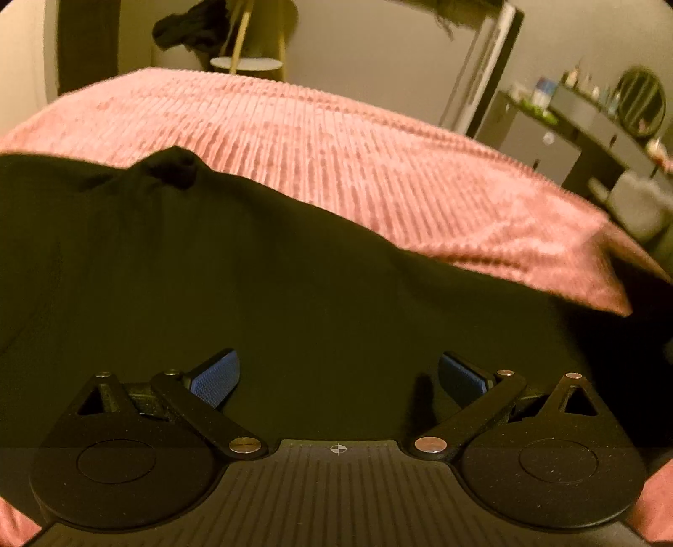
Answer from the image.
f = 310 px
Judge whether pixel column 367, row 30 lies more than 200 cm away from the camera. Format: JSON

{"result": false}

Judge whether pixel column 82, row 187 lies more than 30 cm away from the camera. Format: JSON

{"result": false}

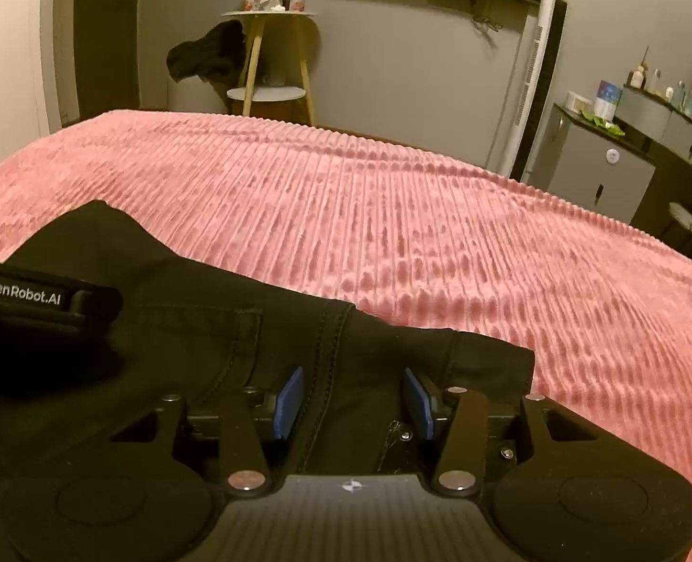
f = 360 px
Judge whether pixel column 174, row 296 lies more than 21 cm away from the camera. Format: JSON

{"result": false}

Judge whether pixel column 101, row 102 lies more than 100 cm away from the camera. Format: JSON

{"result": true}

